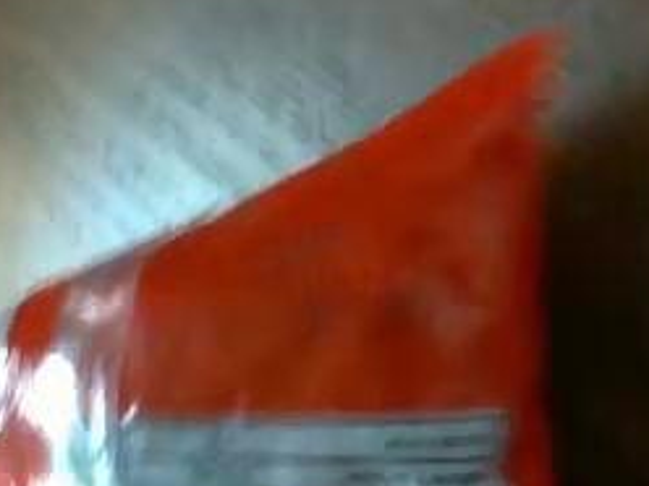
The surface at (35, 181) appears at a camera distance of 16.5 cm.
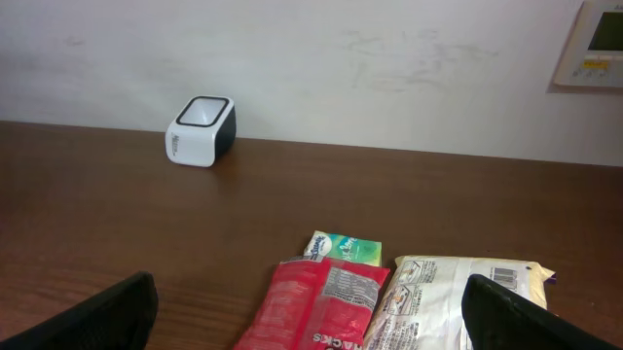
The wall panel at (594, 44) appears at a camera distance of 48.7 cm.
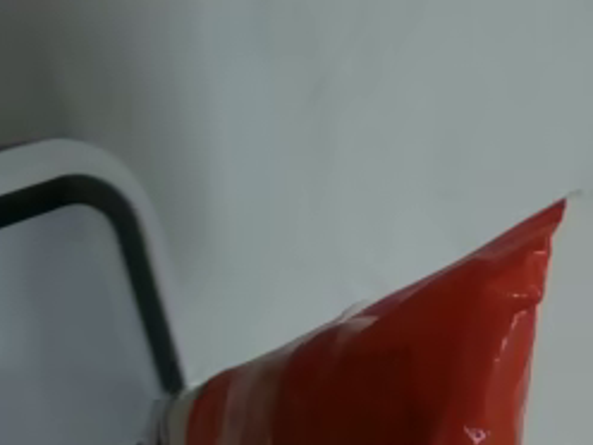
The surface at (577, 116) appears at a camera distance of 18.5 cm.
